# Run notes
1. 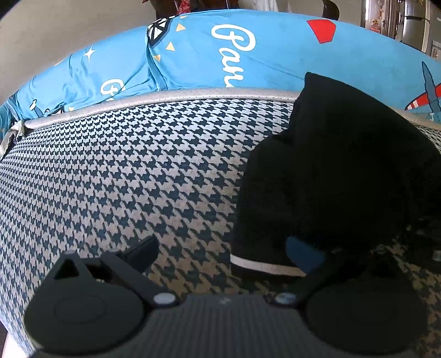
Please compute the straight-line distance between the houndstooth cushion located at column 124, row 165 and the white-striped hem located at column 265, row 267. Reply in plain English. About 0.228 metres apart.
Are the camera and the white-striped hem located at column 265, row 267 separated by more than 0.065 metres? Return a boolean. true
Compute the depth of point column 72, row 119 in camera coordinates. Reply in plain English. Approximately 0.406 metres.
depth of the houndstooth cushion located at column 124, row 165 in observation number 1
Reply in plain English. I'd say 0.265 metres.
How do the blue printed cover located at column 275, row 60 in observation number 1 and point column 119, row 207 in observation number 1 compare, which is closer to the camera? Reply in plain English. Pretty sure it's point column 119, row 207 in observation number 1.
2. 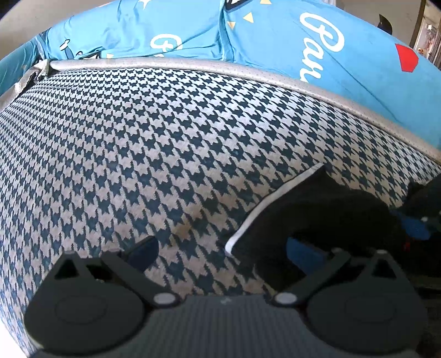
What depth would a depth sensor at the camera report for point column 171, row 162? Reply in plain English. Close to 0.204 metres.
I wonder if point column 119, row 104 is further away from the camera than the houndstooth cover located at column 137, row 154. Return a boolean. true
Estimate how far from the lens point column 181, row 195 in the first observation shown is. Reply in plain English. I'd estimate 0.225 metres.
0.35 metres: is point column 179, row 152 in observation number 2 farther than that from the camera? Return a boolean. false
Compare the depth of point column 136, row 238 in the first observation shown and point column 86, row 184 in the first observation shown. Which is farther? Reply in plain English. That's point column 86, row 184 in the first observation shown.
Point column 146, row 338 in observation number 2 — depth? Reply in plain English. Depth: 0.040 metres.
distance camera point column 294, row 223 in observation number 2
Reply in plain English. Maybe 0.134 metres.
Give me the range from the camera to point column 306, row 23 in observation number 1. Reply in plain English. Approximately 0.261 metres.
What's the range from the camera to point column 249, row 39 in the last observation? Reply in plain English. 0.279 metres, roughly.
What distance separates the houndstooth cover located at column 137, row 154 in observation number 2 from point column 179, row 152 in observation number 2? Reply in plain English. approx 0.048 metres
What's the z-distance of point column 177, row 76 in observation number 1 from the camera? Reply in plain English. Close to 0.354 metres.
